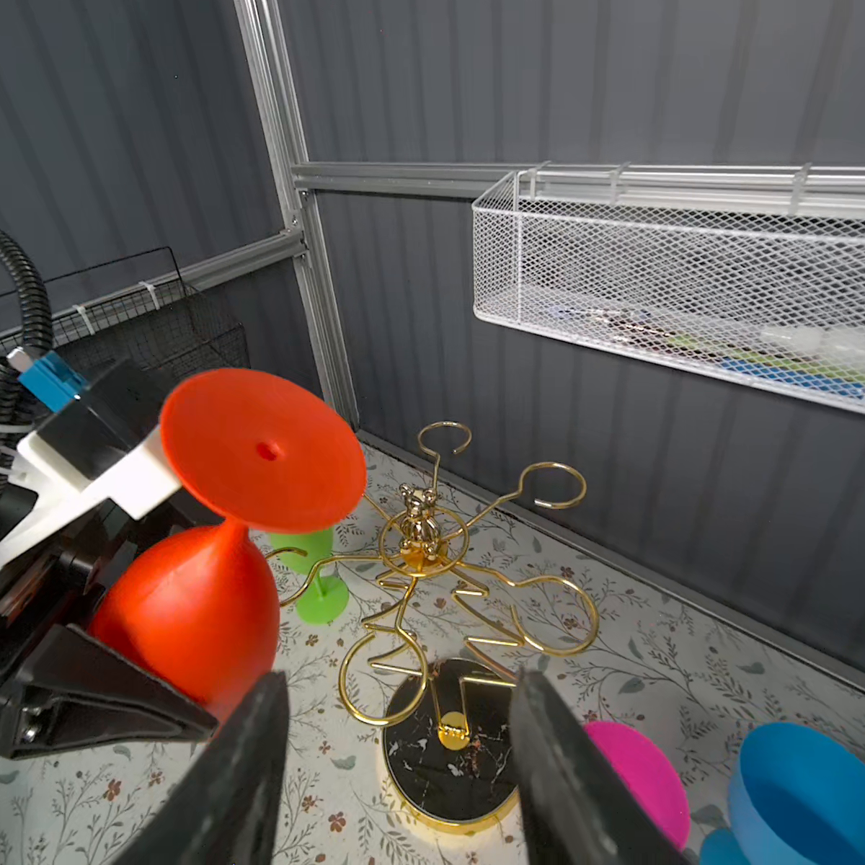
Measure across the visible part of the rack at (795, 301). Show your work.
Real size ≈ 17.1 cm
Edges: (795, 396), (796, 167)
Size in the image = √((796 − 795)² + (396 − 167)²) = 229 px
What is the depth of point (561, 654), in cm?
55.8
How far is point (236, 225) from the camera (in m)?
0.763
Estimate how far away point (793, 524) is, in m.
0.519
